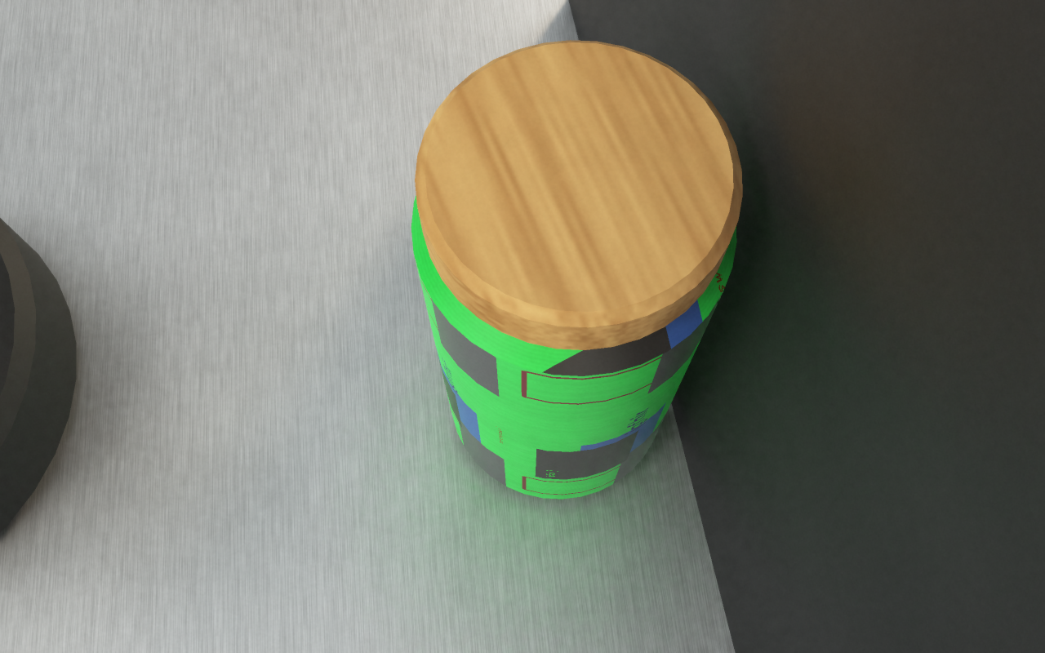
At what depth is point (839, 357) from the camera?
161 mm

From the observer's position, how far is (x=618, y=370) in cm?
18.2

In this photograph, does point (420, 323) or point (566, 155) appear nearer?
point (566, 155)

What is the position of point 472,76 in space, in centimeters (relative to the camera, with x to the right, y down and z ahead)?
(-0.9, -4.6, 18.3)

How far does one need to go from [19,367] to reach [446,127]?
6.34 inches

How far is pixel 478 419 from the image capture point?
0.24 m

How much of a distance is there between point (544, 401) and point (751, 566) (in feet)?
0.26

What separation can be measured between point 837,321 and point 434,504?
0.525ft

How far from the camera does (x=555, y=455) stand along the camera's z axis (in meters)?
0.24

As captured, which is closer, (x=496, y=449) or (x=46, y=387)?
(x=496, y=449)

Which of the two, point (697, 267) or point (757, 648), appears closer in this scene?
point (697, 267)

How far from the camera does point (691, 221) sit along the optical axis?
17.1 cm

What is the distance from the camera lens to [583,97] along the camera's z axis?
0.591 feet

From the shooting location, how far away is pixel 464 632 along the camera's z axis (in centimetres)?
27.7

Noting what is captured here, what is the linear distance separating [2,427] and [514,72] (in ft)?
0.58

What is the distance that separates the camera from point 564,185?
0.569 ft

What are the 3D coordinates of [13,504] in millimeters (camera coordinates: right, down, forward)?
(-144, 50, 281)

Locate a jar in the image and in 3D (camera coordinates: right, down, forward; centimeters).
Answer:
(571,255), at (0.8, -1.2, 16.9)
